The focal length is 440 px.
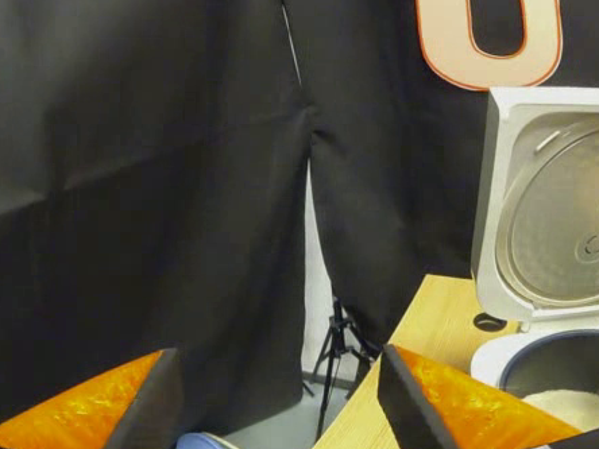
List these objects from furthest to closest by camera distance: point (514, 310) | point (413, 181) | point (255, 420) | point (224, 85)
point (255, 420), point (413, 181), point (224, 85), point (514, 310)

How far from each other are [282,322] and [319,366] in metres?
0.39

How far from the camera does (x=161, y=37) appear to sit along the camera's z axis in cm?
58.4

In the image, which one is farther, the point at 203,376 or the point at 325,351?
the point at 325,351

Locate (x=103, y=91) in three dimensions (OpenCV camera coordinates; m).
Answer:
(-0.262, -0.199, 0.507)

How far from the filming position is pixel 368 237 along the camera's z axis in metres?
1.08

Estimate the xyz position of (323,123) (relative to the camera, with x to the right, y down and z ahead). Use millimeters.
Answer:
(58, -273, 1003)

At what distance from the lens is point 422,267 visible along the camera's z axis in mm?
1089

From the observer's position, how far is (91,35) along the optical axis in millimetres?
474

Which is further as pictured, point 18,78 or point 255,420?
point 255,420

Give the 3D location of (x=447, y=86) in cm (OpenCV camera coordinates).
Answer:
(31.4, -31.8, 82.3)

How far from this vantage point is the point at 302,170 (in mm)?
1026

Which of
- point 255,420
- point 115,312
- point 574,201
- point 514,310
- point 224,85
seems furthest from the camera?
point 255,420

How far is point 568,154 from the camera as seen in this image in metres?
0.29

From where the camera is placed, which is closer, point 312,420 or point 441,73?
point 441,73

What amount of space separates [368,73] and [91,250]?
0.73m

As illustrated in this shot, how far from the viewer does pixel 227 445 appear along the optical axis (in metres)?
1.04

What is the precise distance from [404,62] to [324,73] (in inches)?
7.44

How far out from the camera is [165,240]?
2.194 ft

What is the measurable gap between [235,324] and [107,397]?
814 millimetres

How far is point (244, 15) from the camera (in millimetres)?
781

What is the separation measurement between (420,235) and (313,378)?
0.74 m

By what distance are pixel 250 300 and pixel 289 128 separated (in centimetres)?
44.5
